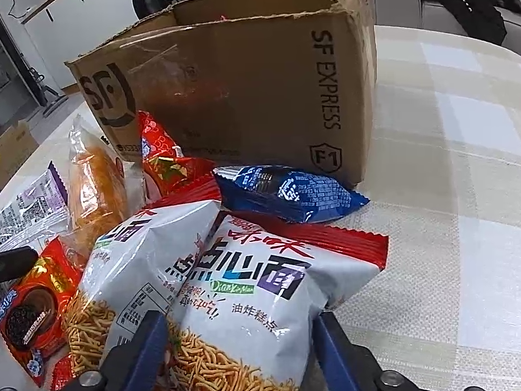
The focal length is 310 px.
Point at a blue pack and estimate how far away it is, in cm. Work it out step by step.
Position in the image: (299, 197)
Edge pixels: (284, 219), (294, 169)
Apparent size = √((294 - 284)² + (219 - 169)²) = 51 px
True size ≈ 2.6 cm
Depth = focal length · true size / apparent size = 310 · 2.6 / 51 = 15.8 cm
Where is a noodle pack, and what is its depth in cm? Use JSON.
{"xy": [240, 317], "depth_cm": 11.0}
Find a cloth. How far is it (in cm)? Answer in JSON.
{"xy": [501, 290], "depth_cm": 12.4}
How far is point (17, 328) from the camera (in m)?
0.158
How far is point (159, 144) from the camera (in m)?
0.169
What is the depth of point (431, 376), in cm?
11.5
